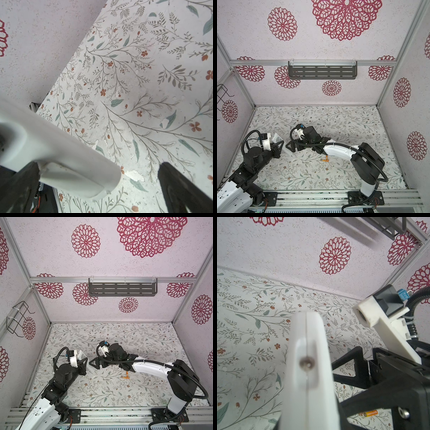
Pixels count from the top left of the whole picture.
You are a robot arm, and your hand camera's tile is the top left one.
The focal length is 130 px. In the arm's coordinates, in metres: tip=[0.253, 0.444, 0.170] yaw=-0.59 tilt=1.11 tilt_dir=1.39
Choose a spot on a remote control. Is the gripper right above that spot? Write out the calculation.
Remote control: pixel (57, 149)
Where the gripper would land: (157, 168)
Offset right in the picture ~ -0.021 m
Offset up in the picture ~ 0.013 m
Picture right, in the arm's axes = (cos(yaw), sin(yaw)) = (cos(-0.59), sin(-0.59)) = (0.831, -0.556)
Picture up, in the arm's axes = (-sin(yaw), cos(yaw)) = (0.556, 0.831)
Move = offset right * picture right + offset up * picture up = -0.021 * (0.831, -0.556) + 0.013 * (0.556, 0.831) = (-0.010, 0.022) m
Target = tip + move = (0.253, 0.444) + (-0.010, 0.022) = (0.243, 0.466) m
Length of the move = sqrt((-0.010)**2 + 0.022**2) = 0.024 m
Lined up (within 0.02 m)? 0.024 >= 0.02, so no
